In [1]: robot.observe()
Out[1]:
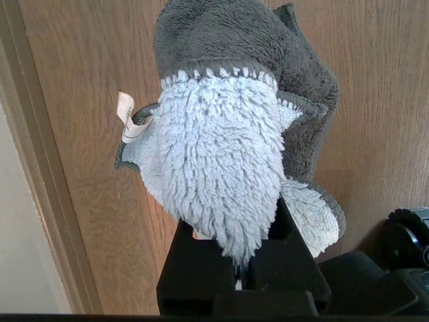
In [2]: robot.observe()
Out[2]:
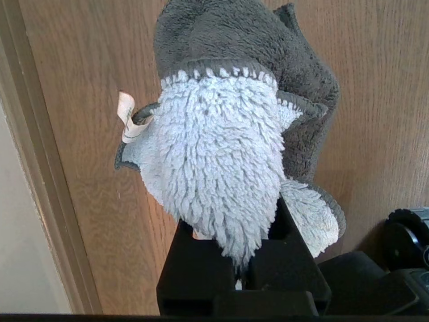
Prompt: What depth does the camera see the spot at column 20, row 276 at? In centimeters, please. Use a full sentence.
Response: From the lens, the spot at column 20, row 276 is about 39.8 cm away.

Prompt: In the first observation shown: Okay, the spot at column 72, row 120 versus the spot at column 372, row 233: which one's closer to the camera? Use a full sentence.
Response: Looking at the spot at column 72, row 120 and the spot at column 372, row 233, the camera sits closer to the spot at column 72, row 120.

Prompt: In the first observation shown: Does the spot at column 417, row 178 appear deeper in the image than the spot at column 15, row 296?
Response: yes

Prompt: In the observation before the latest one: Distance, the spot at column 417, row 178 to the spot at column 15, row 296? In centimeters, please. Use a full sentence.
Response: The actual distance between the spot at column 417, row 178 and the spot at column 15, row 296 is close to 65.3 cm.

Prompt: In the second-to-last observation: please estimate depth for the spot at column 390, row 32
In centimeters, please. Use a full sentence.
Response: From where the picture was taken, the spot at column 390, row 32 is about 42.0 cm away.

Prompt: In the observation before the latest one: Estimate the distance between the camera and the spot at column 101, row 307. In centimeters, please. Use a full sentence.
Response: The z-distance from the camera to the spot at column 101, row 307 is 61.2 cm.

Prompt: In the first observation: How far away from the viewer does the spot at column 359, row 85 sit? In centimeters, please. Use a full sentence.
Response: The spot at column 359, row 85 appears at a camera distance of 44.8 cm.

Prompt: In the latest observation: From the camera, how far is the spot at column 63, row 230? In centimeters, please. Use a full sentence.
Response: From the lens, the spot at column 63, row 230 is about 48.4 cm away.

